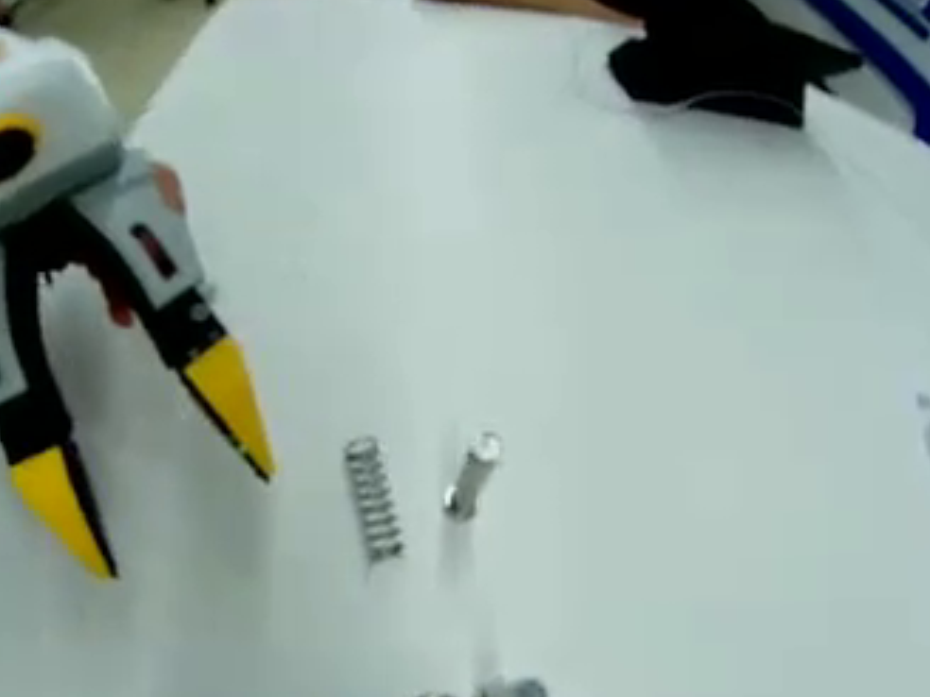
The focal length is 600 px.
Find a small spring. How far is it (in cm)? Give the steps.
Pixel: (364, 463)
Edge pixels: (359, 441), (386, 556)
Apparent span = √((386 - 359)² + (556 - 441)²) = 118 px
Physical span ≈ 5.1 cm
Depth = focal length · physical span / apparent span = 600 · 5.1 / 118 = 25.9 cm
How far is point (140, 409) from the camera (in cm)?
26.4
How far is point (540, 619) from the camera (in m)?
0.243
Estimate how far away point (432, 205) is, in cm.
34.5
